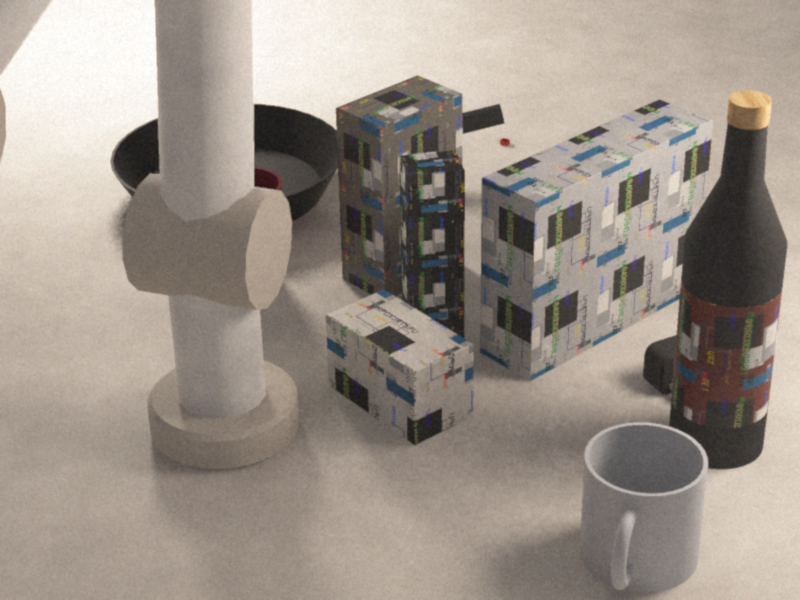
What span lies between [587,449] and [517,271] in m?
0.231

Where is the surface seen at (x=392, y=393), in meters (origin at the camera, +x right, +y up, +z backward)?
(-0.006, -0.075, -1.338)

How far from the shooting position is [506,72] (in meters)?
1.973

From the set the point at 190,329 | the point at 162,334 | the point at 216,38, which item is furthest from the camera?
the point at 162,334

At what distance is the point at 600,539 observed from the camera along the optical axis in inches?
46.40

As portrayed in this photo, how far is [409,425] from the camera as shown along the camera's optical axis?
4.378 ft

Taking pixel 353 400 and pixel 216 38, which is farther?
pixel 353 400

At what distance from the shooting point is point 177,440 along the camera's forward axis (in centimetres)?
130.7

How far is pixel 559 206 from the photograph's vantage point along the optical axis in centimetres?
134.8

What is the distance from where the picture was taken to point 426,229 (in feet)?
4.498

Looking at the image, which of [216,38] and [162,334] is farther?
[162,334]

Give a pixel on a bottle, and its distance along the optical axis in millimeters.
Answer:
(731, 299), 1226 millimeters

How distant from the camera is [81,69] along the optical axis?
2002 millimetres

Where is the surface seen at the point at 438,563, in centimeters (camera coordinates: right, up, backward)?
(2.8, -19.3, -121.6)

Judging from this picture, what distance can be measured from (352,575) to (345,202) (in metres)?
0.425

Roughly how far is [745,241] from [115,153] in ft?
2.446

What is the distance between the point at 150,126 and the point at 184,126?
57.8 cm

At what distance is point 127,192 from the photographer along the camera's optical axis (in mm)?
1726

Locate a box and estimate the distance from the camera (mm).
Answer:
[589,235], 1392 mm
